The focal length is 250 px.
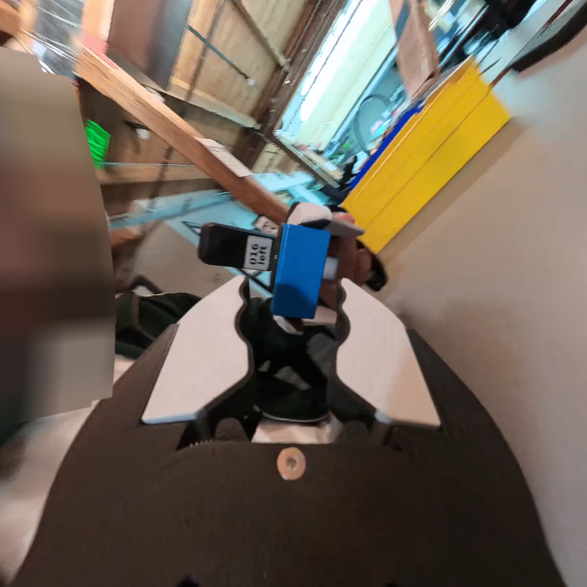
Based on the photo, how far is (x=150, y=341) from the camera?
0.37m

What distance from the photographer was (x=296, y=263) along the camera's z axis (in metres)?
0.16

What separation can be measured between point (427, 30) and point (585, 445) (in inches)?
48.52

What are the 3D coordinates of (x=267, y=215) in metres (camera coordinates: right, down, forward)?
(-0.206, -0.615, 1.941)

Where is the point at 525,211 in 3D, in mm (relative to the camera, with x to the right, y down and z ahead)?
(195, -69, 207)

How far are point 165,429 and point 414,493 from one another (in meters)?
0.06

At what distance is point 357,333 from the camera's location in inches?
3.56

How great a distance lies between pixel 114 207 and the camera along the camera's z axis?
3.77 metres

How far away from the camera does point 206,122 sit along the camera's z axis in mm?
4354

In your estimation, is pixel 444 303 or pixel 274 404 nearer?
pixel 444 303

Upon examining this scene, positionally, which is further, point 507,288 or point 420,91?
point 420,91

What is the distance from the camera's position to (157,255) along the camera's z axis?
4306 millimetres

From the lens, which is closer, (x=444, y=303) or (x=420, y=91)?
(x=444, y=303)

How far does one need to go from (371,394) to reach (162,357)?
0.07 metres

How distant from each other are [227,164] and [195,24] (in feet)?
8.76

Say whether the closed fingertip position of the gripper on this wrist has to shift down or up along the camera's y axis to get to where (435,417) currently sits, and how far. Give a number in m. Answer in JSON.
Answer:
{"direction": "down", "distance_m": 0.039}

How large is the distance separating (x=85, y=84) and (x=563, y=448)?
3.00m

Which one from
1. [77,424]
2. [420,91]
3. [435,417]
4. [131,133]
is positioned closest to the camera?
[435,417]

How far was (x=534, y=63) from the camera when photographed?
1.362 feet

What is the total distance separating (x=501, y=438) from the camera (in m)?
0.06

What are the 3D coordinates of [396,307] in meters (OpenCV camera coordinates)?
(0.120, 0.016, 0.285)

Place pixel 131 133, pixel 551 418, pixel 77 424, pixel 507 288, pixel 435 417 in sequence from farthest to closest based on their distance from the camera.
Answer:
pixel 131 133 > pixel 77 424 > pixel 507 288 > pixel 551 418 > pixel 435 417

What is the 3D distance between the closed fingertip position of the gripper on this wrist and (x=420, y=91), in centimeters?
123.9

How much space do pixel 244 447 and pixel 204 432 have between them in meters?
0.02

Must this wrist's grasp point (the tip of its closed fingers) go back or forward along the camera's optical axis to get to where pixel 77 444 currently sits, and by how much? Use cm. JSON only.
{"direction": "back", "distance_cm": 8.9}

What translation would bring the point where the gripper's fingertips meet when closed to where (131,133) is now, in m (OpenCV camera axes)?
(-2.111, -2.084, 3.073)

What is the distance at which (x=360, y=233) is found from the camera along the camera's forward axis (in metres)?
0.21
